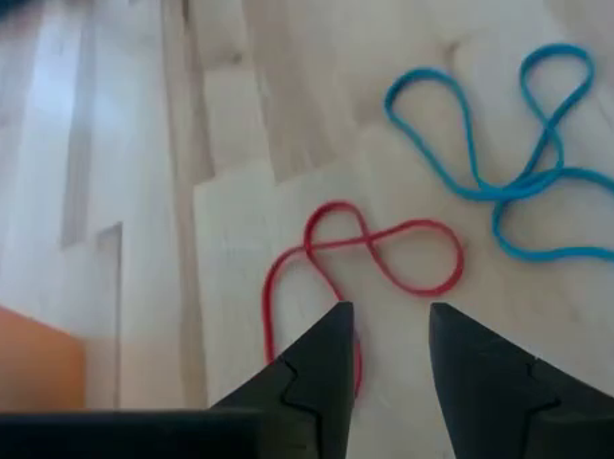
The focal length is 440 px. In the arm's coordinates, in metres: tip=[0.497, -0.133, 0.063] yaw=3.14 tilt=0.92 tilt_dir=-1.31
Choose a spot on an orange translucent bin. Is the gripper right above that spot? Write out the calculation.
Orange translucent bin: at (2, 363)
Spot straight below the gripper: (426, 362)
Error right in the image ~ -0.150 m
Error up in the image ~ 0.004 m
Image right, in the arm's axes = (cos(yaw), sin(yaw)) = (cos(3.14), sin(3.14)) = (-1.000, 0.002)
Image up, in the arm's axes = (-sin(yaw), cos(yaw)) = (-0.002, -1.000)
Move = error right * image right + error up * image up = -0.150 * (-1.000, 0.002) + 0.004 * (-0.002, -1.000) = (0.150, -0.004) m
Target = tip + move = (0.497, -0.133) + (0.150, -0.004) = (0.647, -0.137) m
Distance to move = sqrt(0.150**2 + (-0.004)**2) = 0.150 m
Lined up (within 0.02 m)? 0.150 >= 0.02, so no
